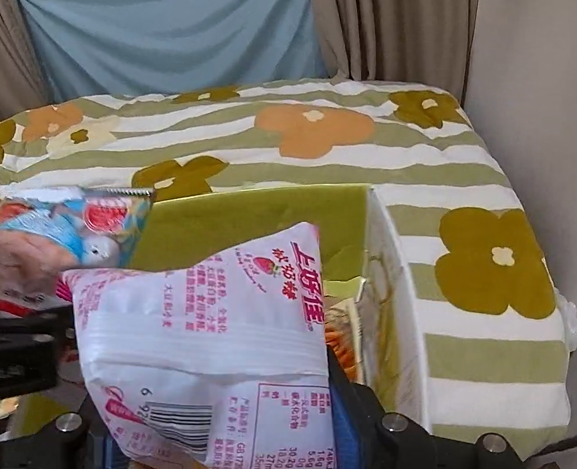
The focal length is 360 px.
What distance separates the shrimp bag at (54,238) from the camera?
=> 0.143 meters
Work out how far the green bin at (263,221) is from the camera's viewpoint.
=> 0.307 meters
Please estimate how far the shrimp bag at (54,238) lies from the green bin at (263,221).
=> 0.187 meters
